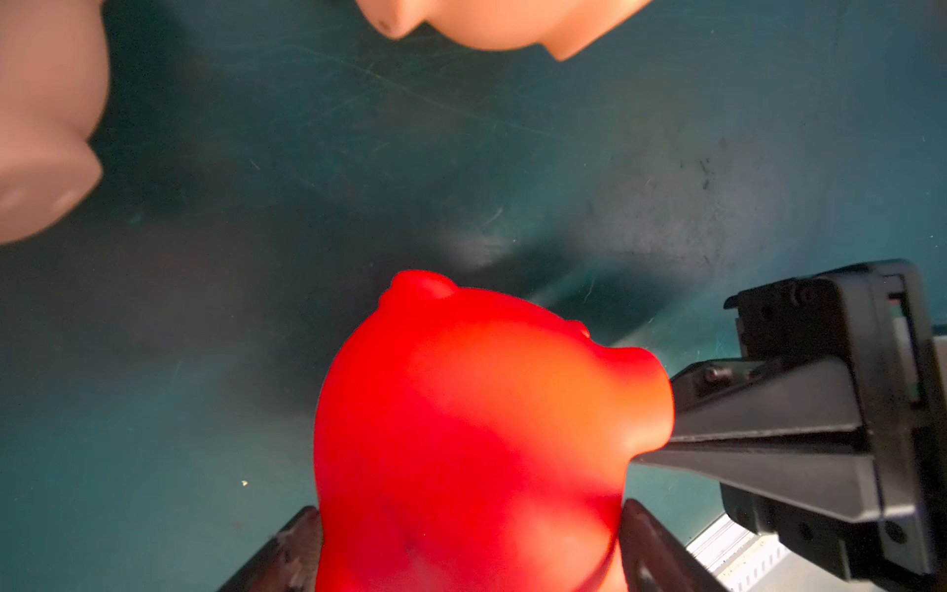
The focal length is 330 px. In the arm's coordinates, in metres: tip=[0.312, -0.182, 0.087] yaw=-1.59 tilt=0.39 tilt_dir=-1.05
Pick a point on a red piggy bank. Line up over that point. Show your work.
Red piggy bank: at (485, 422)
Spot straight below the gripper: (468, 494)
Gap right in the image ≈ 0.003 m
Gap up in the image ≈ 0.026 m
Image right, in the arm's axes = (cos(yaw), sin(yaw)) = (cos(-1.59), sin(-1.59)) = (-0.019, -1.000)
Image up, in the arm's axes = (-sin(yaw), cos(yaw)) = (1.000, -0.019)
Move = gap right × image right + gap up × image up = 0.003 × (-0.019, -1.000) + 0.026 × (1.000, -0.019) = (0.026, -0.003) m
Goal = tip + move = (0.312, -0.182) + (0.026, -0.003) = (0.338, -0.185) m
Length of the move = √(0.026² + (-0.003)²) = 0.026 m
Lined up to begin with (within 0.02 m)? 0.026 ≥ 0.02, so no
